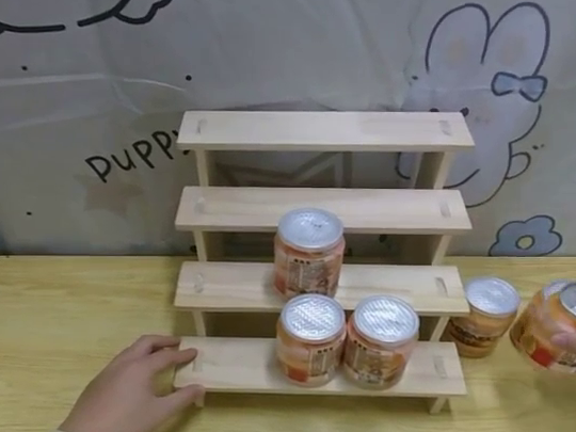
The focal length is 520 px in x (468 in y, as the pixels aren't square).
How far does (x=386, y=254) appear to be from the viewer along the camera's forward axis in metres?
0.728

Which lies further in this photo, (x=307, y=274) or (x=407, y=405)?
(x=407, y=405)

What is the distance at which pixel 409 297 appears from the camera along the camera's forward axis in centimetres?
52.4

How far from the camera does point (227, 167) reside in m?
0.640

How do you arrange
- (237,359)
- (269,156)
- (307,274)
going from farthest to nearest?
(269,156)
(237,359)
(307,274)

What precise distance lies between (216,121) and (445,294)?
1.019 feet

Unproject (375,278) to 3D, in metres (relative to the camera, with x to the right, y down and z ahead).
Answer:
(0.091, 0.072, 0.548)

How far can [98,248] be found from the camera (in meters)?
0.736

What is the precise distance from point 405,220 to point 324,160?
0.149 meters

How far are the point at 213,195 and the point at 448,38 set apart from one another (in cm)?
29.0

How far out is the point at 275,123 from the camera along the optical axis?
0.569 m

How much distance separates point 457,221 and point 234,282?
23.5 centimetres

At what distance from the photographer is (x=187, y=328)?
62.3 cm

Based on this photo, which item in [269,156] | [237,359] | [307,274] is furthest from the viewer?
[269,156]

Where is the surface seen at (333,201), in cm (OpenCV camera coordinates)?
(4.8, -1.7, 57.0)

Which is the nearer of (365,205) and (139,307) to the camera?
(365,205)

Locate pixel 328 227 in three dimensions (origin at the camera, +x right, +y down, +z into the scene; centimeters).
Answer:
(3.6, 1.2, 48.3)

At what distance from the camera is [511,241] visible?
733 mm

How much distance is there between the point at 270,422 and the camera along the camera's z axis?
0.524 meters

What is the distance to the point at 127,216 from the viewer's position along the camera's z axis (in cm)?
70.6

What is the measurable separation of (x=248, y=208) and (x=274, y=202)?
33 mm

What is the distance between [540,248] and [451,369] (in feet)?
1.008
